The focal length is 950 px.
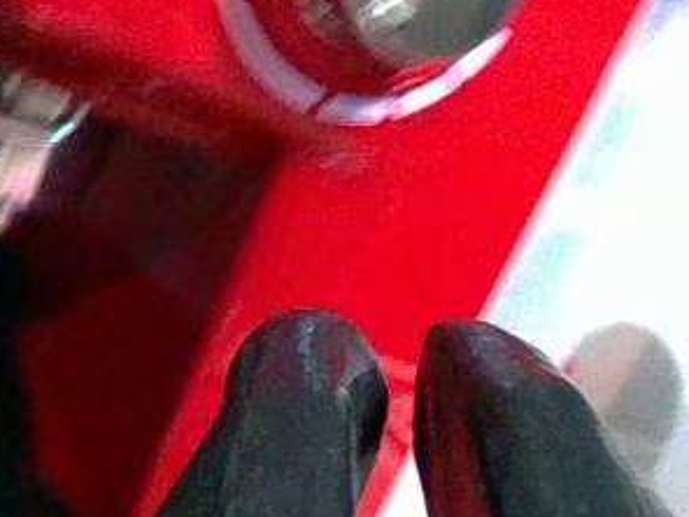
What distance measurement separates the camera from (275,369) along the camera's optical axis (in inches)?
3.27

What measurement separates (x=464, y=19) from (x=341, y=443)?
0.445 feet

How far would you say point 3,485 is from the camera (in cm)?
27.9

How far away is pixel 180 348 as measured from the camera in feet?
0.809

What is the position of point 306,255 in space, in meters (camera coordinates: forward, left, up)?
(0.228, 0.009, 0.001)

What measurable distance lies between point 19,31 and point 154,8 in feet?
0.081

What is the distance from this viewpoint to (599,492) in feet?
0.221

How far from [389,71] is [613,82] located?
7.6 centimetres

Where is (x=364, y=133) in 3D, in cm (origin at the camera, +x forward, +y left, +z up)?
(21.6, -0.4, 2.8)

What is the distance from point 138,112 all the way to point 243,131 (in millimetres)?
24

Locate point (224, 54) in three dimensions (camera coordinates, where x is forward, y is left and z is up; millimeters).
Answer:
(184, 23, 39)

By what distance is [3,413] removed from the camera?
0.304 metres

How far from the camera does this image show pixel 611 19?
0.232 m

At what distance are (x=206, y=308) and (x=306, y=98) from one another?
68 millimetres

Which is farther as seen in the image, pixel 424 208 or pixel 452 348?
pixel 424 208

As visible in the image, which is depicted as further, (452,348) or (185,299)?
(185,299)

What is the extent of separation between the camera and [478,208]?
0.789ft

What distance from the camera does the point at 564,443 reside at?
7.2 cm

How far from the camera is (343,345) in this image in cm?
9.1

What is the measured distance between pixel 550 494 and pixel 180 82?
0.452 feet

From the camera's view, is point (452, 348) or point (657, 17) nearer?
point (452, 348)
